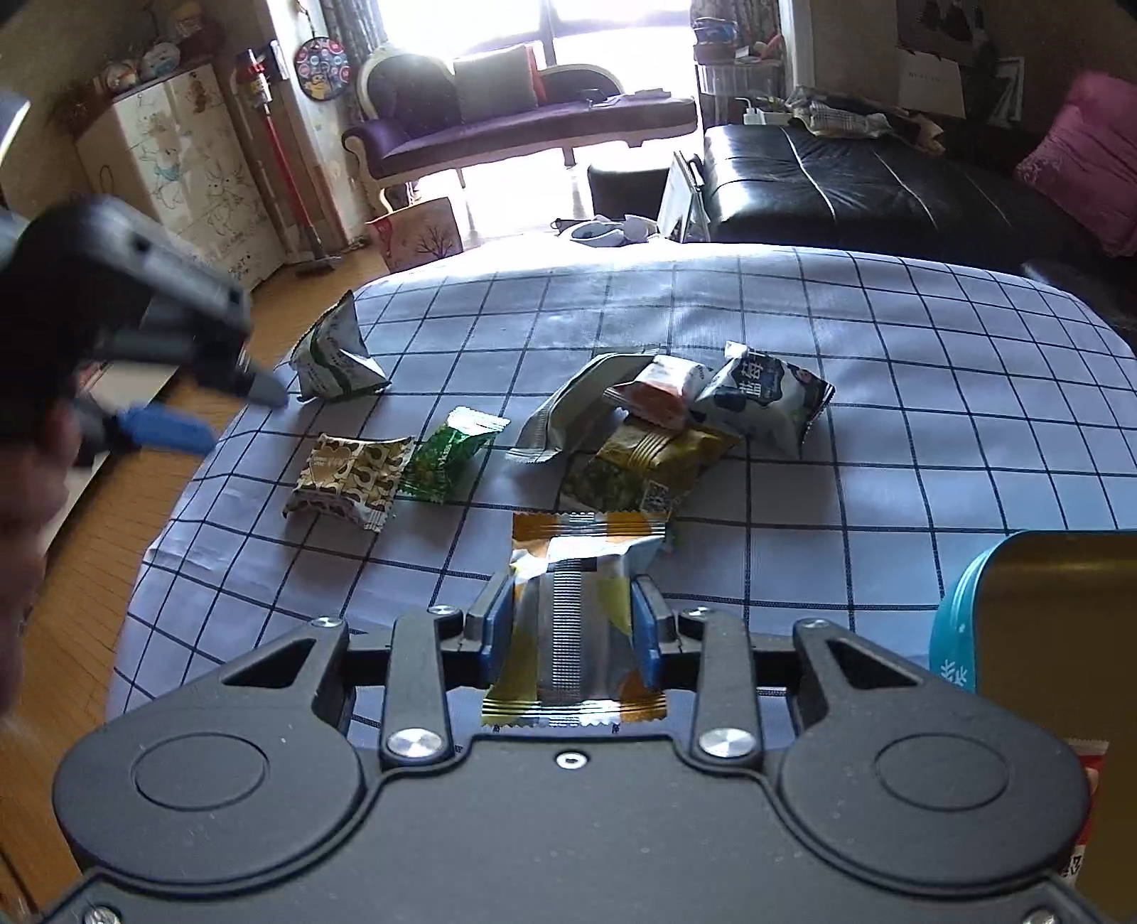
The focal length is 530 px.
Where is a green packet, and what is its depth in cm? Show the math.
Location: (455, 455)
Edge pixels: (427, 437), (466, 467)
Span in the image = sqrt((466 - 427)^2 + (467 - 437)^2) = 49 px
Physical span: about 2.3 cm
Distance = focal length * physical span / span in the image = 530 * 2.3 / 49 = 24.9 cm
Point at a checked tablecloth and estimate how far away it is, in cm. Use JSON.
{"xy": [887, 426], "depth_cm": 21.7}
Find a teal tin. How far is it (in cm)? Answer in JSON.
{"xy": [955, 626], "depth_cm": 12.7}
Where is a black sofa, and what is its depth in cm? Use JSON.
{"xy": [853, 185], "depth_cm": 100.0}
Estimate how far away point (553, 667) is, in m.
0.121
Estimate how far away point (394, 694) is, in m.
0.066
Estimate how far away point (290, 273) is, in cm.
217.8
